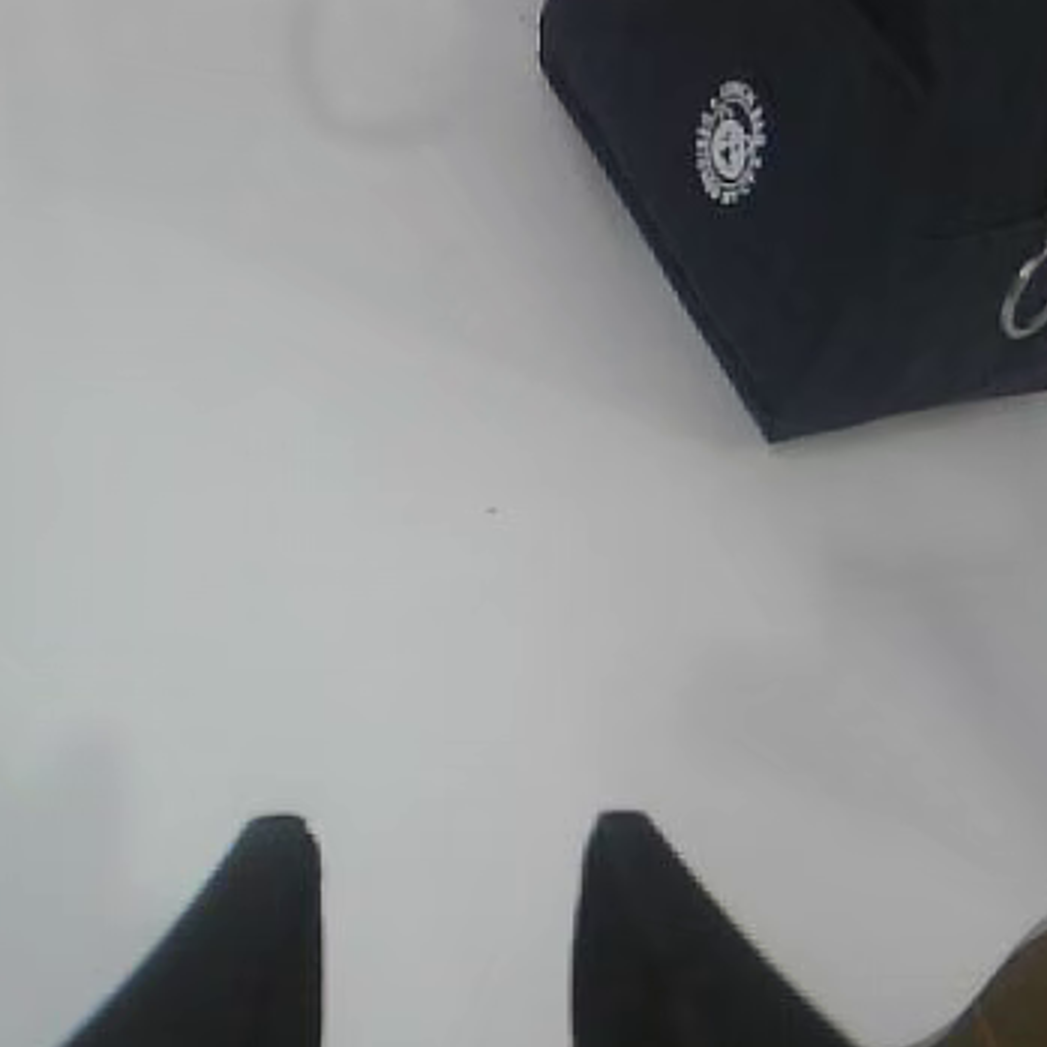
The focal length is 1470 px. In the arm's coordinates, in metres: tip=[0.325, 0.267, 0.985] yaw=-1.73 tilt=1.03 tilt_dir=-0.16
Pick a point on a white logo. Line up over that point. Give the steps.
White logo: at (730, 145)
Going straight down, the gripper lands: below the picture
Error right in the picture ~ 0.088 m
Error up in the picture ~ 0.327 m
Picture right, in the arm's axes = (cos(yaw), sin(yaw)) = (cos(-1.73), sin(-1.73)) = (-0.159, -0.987)
Picture up, in the arm's axes = (-sin(yaw), cos(yaw)) = (0.987, -0.159)
Move = error right * picture right + error up * picture up = 0.088 * (-0.159, -0.987) + 0.327 * (0.987, -0.159) = (0.309, -0.139) m
Target = tip + move = (0.325, 0.267) + (0.309, -0.139) = (0.634, 0.128) m
Length of the move = sqrt(0.309**2 + (-0.139)**2) = 0.339 m
Lined up already (within 0.02 m)? 0.339 >= 0.02, so no
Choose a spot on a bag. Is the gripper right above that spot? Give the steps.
Bag: at (889, 100)
Going straight down, the gripper lands: below the picture
Error right in the picture ~ 0.115 m
Error up in the picture ~ 0.280 m
Picture right, in the arm's axes = (cos(yaw), sin(yaw)) = (cos(-1.73), sin(-1.73)) = (-0.159, -0.987)
Picture up, in the arm's axes = (-sin(yaw), cos(yaw)) = (0.987, -0.159)
Move = error right * picture right + error up * picture up = 0.115 * (-0.159, -0.987) + 0.280 * (0.987, -0.159) = (0.258, -0.158) m
Target = tip + move = (0.325, 0.267) + (0.258, -0.158) = (0.583, 0.109) m
Length of the move = sqrt(0.258**2 + (-0.158)**2) = 0.303 m
Lined up (within 0.02 m)? 0.303 >= 0.02, so no
